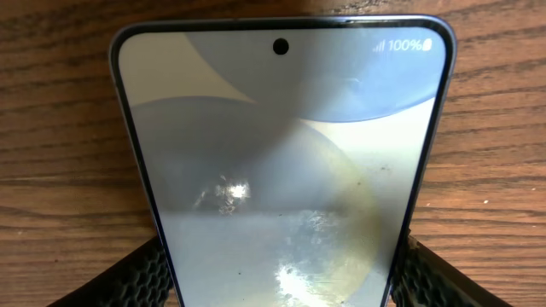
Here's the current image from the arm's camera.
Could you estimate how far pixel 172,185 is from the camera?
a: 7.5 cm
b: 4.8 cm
a

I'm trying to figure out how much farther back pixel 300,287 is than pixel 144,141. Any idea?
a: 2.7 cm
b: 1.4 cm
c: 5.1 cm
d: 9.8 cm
a

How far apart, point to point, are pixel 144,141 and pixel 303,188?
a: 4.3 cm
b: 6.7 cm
a

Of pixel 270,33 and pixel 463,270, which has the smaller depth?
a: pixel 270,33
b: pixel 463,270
a

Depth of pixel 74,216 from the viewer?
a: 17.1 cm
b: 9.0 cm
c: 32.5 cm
b

